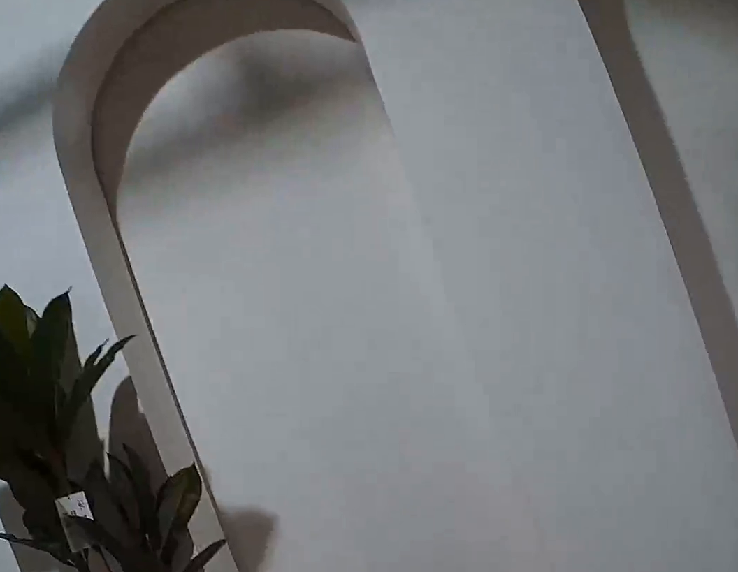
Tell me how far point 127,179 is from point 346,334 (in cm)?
74.2

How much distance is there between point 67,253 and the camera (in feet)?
5.608

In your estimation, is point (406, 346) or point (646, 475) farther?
point (406, 346)

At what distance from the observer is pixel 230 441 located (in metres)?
1.809

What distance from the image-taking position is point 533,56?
159.4 cm

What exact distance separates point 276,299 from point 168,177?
448 mm

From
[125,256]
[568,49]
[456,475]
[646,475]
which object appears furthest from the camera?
[125,256]

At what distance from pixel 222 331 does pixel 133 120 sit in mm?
631

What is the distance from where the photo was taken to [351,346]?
1777 millimetres

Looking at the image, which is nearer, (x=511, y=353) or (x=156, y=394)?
(x=511, y=353)

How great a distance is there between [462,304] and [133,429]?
84.8 centimetres

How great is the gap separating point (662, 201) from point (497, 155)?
1.535ft

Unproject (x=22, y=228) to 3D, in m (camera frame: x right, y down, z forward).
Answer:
(-0.874, -0.159, 1.736)

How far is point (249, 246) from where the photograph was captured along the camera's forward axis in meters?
1.848

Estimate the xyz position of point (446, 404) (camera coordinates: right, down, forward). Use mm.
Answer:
(195, 294, 1719)

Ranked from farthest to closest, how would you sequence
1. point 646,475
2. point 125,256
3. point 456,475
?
point 125,256
point 456,475
point 646,475

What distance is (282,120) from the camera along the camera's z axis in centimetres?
186.5

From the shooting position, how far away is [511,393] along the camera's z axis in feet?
4.998

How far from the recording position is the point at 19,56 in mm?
1787

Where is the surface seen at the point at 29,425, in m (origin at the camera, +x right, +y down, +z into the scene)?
(-0.745, 0.289, 1.447)

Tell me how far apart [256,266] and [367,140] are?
17.09 inches

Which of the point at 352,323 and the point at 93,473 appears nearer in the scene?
the point at 93,473

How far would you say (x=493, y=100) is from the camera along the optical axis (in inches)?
62.86
